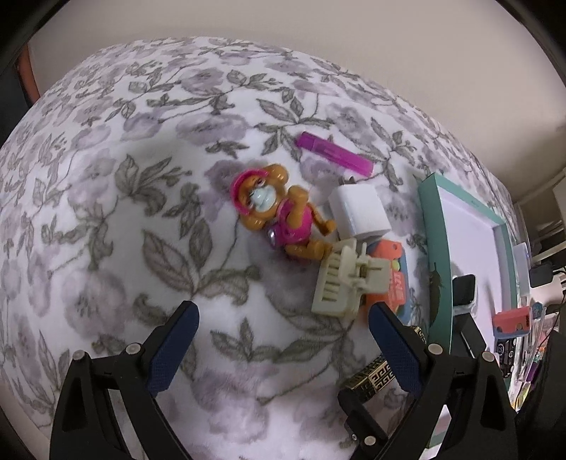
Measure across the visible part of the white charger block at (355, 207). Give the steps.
Real span ≈ 5.1 cm
Edges: (347, 183), (369, 244)
Span in pixels = √((369 - 347)² + (244 - 183)²) = 65 px
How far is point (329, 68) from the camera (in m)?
0.284
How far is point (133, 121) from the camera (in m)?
0.172
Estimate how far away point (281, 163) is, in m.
0.186
